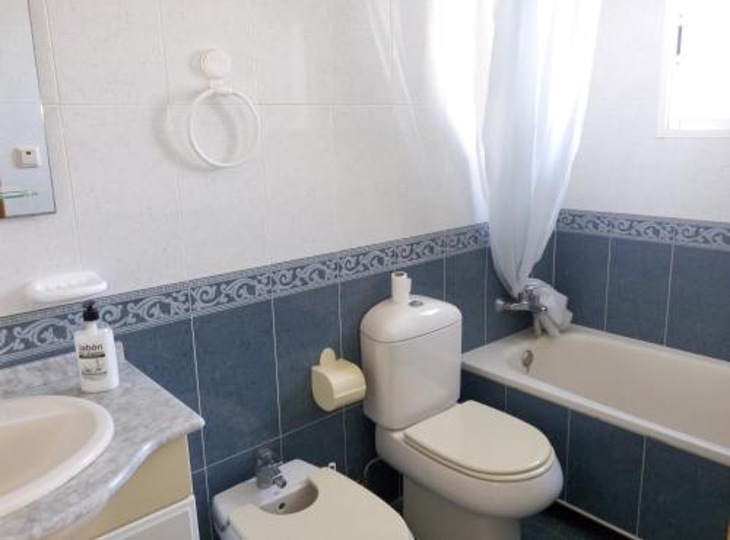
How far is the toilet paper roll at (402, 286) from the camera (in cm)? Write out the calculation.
Opposite edges: (401, 270), (400, 302)
True span ≈ 10.5 cm
Span in pixels = √((401 - 400)² + (302 - 270)²) = 32 px
Focal length ≈ 600 px
Depth = focal length · true span / span in pixels = 600 · 10.5 / 32 = 196.9 cm
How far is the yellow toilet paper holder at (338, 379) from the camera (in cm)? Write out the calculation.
Opposite edges: (329, 347), (329, 412)
True span ≈ 19.9 cm
Span in pixels = 412 - 347 = 65 px
Depth = focal length · true span / span in pixels = 600 · 19.9 / 65 = 183.7 cm
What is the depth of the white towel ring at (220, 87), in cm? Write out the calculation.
Opposite edges: (228, 55), (208, 166)
True span ≈ 28.0 cm
Span in pixels = √((228 - 208)² + (166 - 55)²) = 113 px
Depth = focal length · true span / span in pixels = 600 · 28.0 / 113 = 148.7 cm
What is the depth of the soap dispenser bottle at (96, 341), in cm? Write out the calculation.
Opposite edges: (88, 301), (101, 391)
True span ≈ 19.3 cm
Span in pixels = √((101 - 88)² + (391 - 301)²) = 91 px
Depth = focal length · true span / span in pixels = 600 · 19.3 / 91 = 127.3 cm
